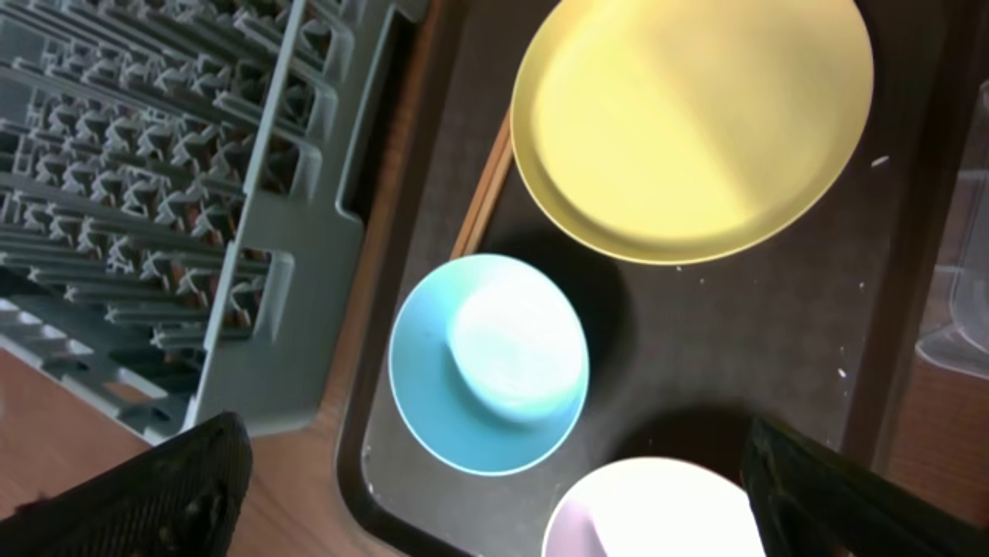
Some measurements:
**How much further along its pointing direction must the tool tip go to reach the level of the light blue bowl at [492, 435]?**
about 0.166 meters

**On which side, left or right, of the fingers is the yellow plate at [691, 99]?**
right

**what in-plane offset gets the end effector aligned with the wooden chopstick in the wrist cam view**
0.005 meters right, then 0.004 meters up

**Tell me how much farther the gripper must advance to line up with the wooden chopstick.**
about 0.256 meters

**State the up/down offset of the yellow plate from the gripper's pointing line in the gripper frame.**
0.045 meters up

